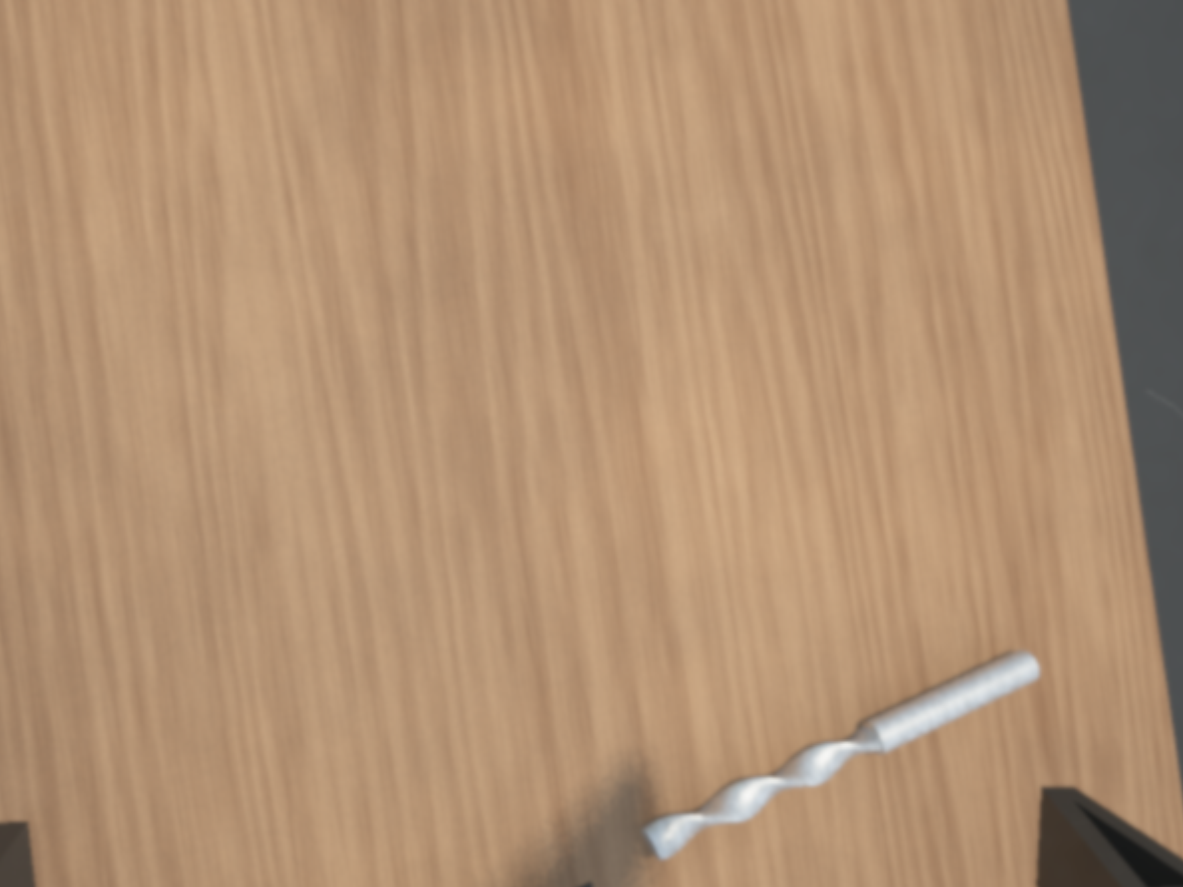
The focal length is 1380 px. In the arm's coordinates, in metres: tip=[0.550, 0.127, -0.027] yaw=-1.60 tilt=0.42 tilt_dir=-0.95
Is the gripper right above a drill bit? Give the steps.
Drill bit: at (837, 754)
Going straight down, the gripper lands at: (381, 742)
Error right in the image: about 0.079 m
Error up in the image: about -0.009 m
Image right, in the arm's axes = (cos(yaw), sin(yaw)) = (cos(-1.60), sin(-1.60)) = (-0.029, -1.000)
Image up, in the arm's axes = (-sin(yaw), cos(yaw)) = (1.000, -0.029)
Move = error right * image right + error up * image up = 0.079 * (-0.029, -1.000) + (-0.009) * (1.000, -0.029) = (-0.011, -0.079) m
New position = tip + move = (0.550, 0.127) + (-0.011, -0.079) = (0.539, 0.048) m
Distance to move = sqrt((-0.011)^2 + (-0.079)^2) = 0.080 m
Lined up (within 0.02 m)? 0.080 >= 0.02, so no
